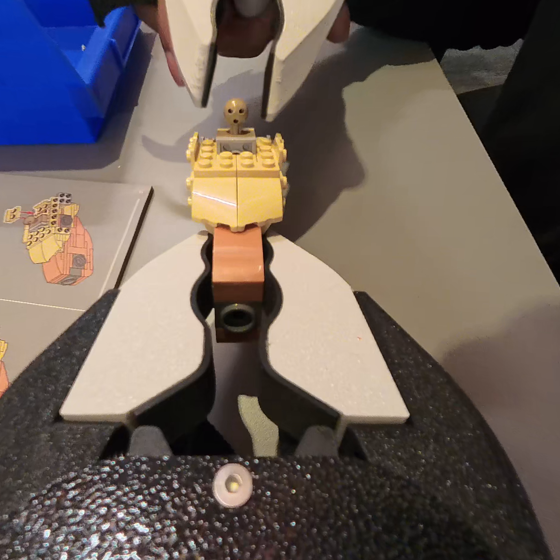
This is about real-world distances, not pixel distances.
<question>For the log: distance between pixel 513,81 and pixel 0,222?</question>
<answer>I'd say 36 cm.</answer>
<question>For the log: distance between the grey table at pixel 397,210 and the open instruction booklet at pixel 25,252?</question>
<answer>I'd say 23 cm.</answer>
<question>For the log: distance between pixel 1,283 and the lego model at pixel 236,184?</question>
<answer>I'd say 16 cm.</answer>
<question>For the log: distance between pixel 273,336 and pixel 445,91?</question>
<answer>I'd say 29 cm.</answer>
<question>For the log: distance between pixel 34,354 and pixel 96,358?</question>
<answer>I'd say 12 cm.</answer>
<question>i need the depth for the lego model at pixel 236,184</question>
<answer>12 cm or so.</answer>
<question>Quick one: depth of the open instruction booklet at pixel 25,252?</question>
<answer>The open instruction booklet at pixel 25,252 sits about 18 cm away.</answer>
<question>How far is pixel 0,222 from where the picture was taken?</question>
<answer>Looks like 19 cm.</answer>
